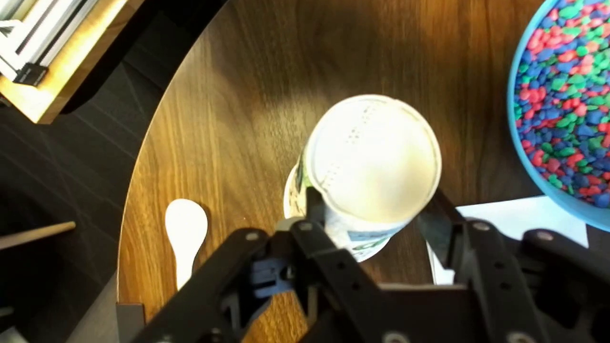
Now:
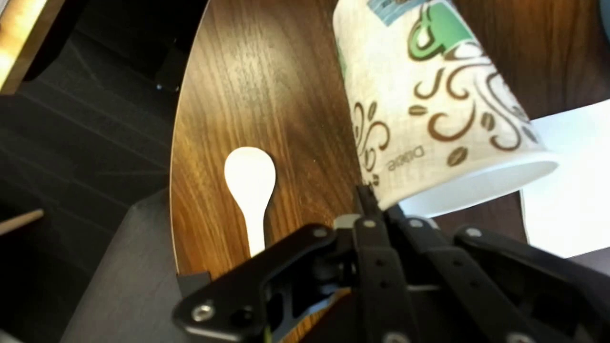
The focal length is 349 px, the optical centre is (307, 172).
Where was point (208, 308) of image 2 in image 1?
on the gripper
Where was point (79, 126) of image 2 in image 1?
[120, 151]
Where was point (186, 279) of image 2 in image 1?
[124, 309]
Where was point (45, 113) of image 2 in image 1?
[95, 136]
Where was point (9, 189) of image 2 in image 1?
[52, 199]
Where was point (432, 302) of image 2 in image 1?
on the gripper
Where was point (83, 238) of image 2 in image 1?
[104, 254]
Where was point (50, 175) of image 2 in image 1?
[88, 191]
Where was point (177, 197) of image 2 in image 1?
[126, 234]
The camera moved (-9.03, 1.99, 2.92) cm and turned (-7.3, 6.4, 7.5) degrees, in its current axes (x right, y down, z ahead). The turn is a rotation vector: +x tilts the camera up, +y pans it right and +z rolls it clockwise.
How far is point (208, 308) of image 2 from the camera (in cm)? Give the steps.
In image 1: it moves with the camera, so can't triangulate
Depth by eye ≈ 8.6 cm
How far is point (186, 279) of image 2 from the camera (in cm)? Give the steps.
In image 1: (124, 309)
Lens distortion: small
With the camera's turn undone = (124, 309) rotated by (7.3, -6.4, -7.5) degrees = (99, 292)
Parallax in x = 99 - 186 = -87 px
Pixels from centre = 99 - 307 = -208 px
Depth = (focal length * move right - pixels from centre * move ahead) / parallax = (349 * (-9.03) - (-208) * 2.92) / (-87) = (-3151.47 - (-607.36)) / (-87) = -2544.11 / (-87) = 29.2 cm
